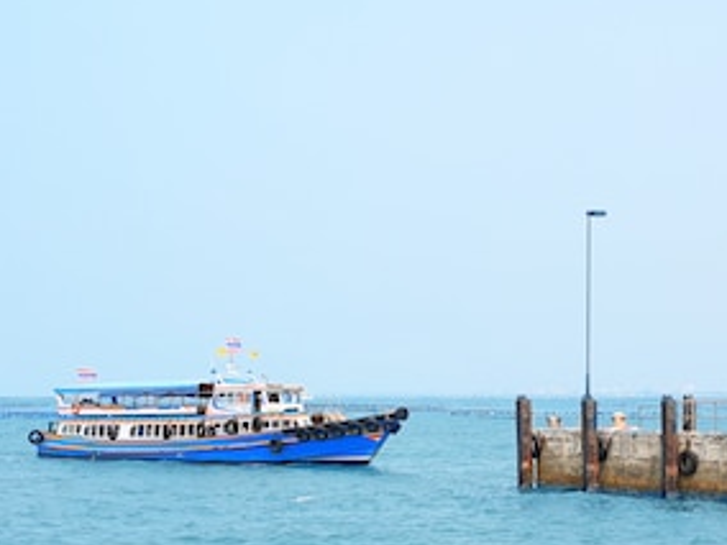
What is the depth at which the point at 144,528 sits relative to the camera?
60.3 m

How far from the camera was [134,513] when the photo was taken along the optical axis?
68.1 m

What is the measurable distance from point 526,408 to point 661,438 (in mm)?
7872

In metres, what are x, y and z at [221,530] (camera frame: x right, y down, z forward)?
(-5.29, 9.64, 58.29)

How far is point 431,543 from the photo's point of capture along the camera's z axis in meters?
52.7

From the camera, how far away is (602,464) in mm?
68345

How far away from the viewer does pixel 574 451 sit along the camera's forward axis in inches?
2768

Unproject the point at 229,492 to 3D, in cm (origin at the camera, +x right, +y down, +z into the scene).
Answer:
(-675, 1108, 7873)

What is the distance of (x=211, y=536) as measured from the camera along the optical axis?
5627cm

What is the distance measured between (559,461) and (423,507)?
265 inches

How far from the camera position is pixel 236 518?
210 feet

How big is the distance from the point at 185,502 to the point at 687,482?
77.8ft

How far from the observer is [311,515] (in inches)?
2558

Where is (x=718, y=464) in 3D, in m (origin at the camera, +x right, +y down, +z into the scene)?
(14.36, 7.77, 62.49)

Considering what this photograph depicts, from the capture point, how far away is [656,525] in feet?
182
